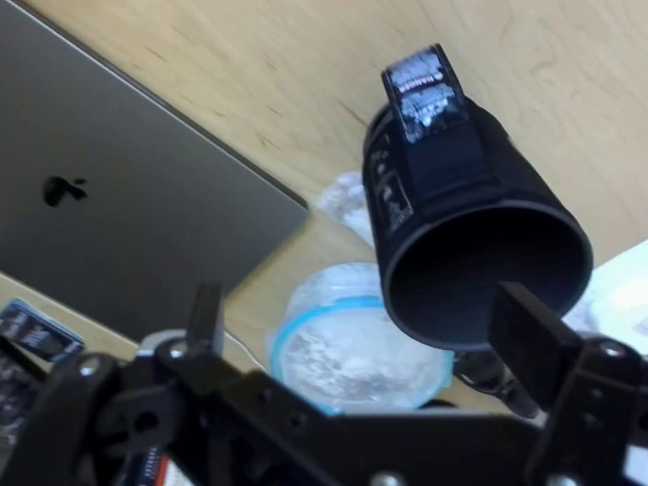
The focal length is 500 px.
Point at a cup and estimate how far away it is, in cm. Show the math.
Pixel: (433, 168)
Edge pixels: (379, 267), (522, 155)
Apparent span = √((522 − 379)² + (267 − 155)²) = 182 px
Actual span ≈ 10.0 cm
Depth = focal length × actual span / apparent span = 500 × 10.0 / 182 = 27.5 cm
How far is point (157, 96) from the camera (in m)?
0.39
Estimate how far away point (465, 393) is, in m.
0.58
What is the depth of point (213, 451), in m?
0.10
